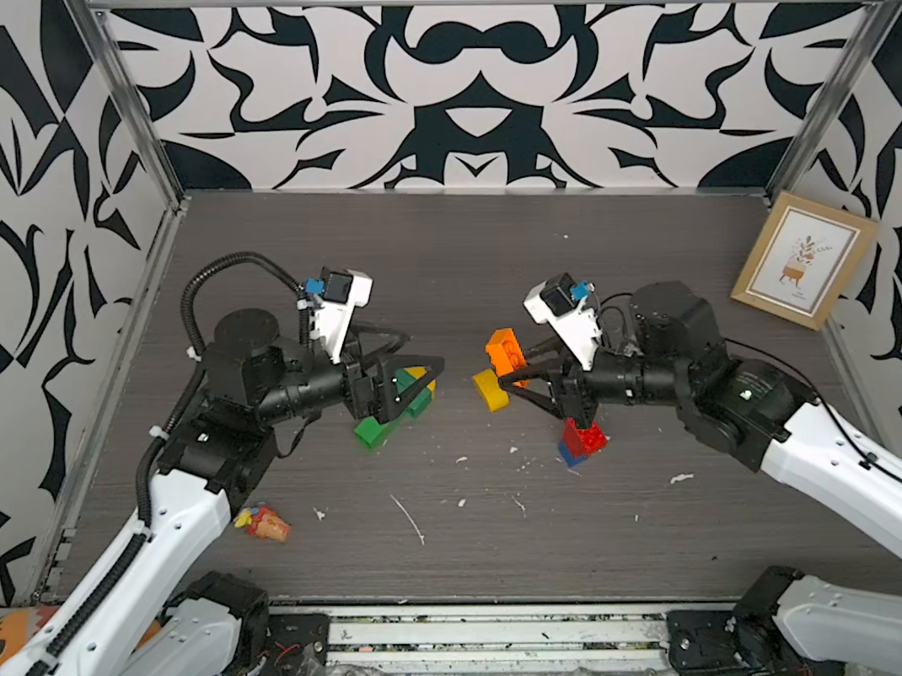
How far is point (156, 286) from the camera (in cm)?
113.2
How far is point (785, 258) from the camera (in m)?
1.017
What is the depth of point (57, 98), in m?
0.920
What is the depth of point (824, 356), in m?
1.028
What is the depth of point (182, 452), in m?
0.551
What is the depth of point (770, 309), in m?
1.054
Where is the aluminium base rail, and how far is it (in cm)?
(271, 650), 74.6 cm
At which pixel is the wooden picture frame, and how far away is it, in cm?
(803, 256), 101.8 cm
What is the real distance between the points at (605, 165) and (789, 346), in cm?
45.2
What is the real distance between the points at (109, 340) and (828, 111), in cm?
127.9
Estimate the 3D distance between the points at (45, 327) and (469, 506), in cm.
64.1
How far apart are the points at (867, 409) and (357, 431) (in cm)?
79.5
